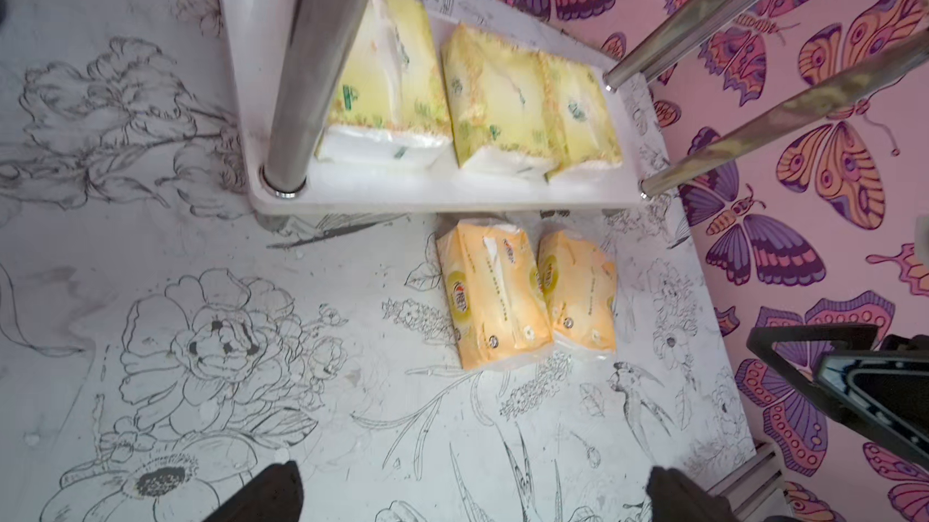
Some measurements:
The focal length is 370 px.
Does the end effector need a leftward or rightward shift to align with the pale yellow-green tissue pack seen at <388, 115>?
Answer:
The side of the gripper that the pale yellow-green tissue pack seen at <388, 115> is on is the left.
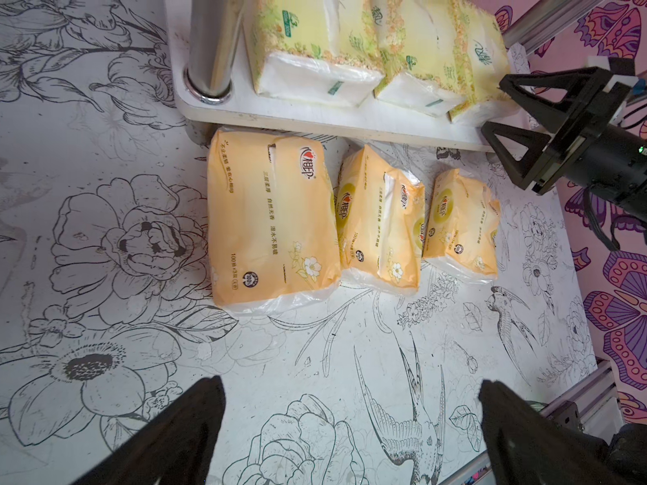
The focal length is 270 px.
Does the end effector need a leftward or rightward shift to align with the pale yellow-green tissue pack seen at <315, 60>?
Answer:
The side of the gripper that the pale yellow-green tissue pack seen at <315, 60> is on is the left.
